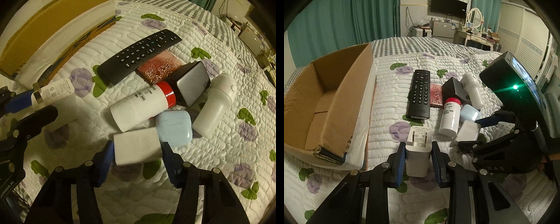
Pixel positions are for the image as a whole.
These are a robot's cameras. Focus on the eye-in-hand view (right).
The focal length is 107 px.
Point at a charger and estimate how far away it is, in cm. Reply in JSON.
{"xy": [417, 151], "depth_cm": 10.1}
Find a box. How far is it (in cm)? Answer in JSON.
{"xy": [327, 106], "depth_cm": 19.2}
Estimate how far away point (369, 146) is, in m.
0.165
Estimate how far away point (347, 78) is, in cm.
9.0
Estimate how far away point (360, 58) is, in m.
0.119
